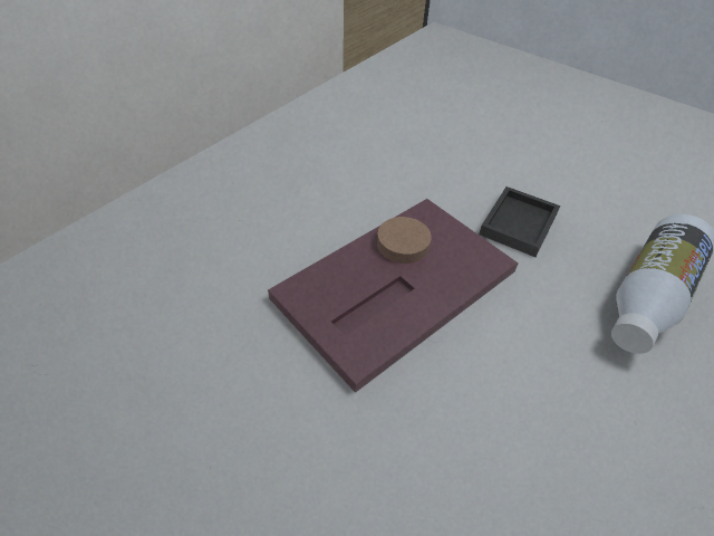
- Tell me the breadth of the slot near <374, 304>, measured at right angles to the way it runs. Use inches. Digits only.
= 0.7
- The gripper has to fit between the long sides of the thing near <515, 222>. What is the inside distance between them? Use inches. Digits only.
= 1.9
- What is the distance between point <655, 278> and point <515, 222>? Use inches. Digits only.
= 5.6
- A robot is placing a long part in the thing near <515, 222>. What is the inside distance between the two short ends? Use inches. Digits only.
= 2.5
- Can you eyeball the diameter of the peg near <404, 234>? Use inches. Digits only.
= 1.9
